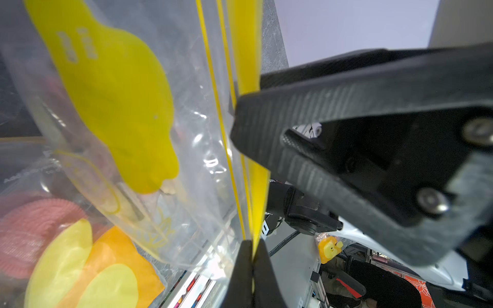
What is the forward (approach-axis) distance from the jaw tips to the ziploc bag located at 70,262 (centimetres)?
1.2 centimetres
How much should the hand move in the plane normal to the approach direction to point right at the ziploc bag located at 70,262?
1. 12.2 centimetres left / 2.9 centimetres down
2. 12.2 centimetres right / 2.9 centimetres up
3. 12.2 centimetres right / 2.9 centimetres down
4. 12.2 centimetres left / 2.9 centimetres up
1
